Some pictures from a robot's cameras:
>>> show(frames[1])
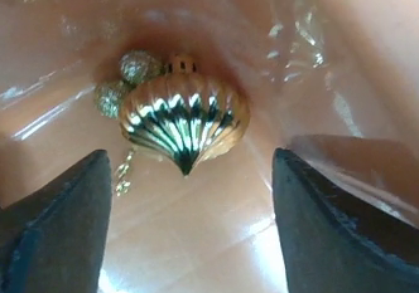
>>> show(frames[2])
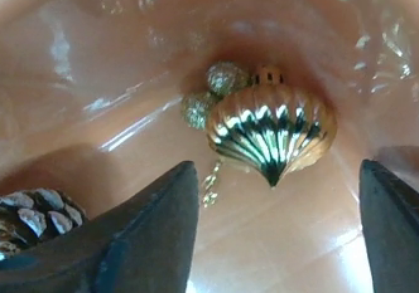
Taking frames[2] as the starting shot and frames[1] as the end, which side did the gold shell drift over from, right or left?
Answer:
right
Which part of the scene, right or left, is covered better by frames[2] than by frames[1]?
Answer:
left
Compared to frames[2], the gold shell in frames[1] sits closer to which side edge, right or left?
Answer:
left
